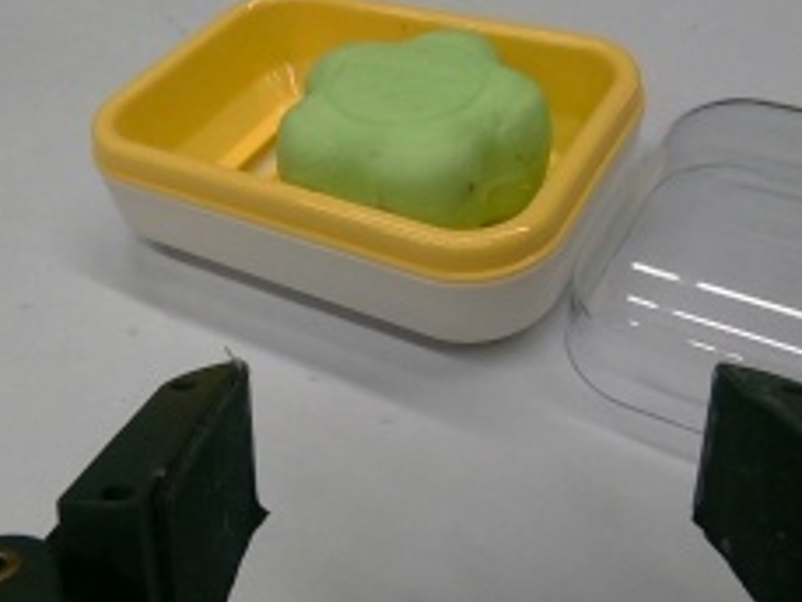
Do you know how wide the green soap is? Tell me briefly. Answer: About 0.059m, judging by the image.
